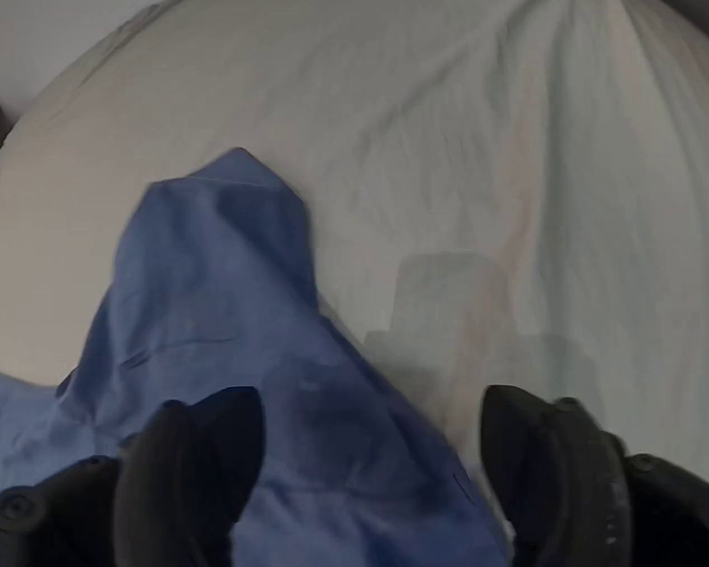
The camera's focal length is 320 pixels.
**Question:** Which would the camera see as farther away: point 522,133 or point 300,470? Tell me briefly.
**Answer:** Farther: point 522,133

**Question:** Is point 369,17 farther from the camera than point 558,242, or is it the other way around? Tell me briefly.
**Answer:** Point 369,17 is the more distant one.

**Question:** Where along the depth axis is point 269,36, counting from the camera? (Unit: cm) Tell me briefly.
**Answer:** It's 24.1cm away.

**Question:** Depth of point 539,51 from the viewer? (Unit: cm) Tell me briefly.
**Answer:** About 16.4cm from the camera.

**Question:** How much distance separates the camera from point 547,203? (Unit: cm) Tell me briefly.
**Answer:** About 12.6cm from the camera.

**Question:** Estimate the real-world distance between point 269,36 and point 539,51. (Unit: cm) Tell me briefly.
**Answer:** I'd say 24.7cm.

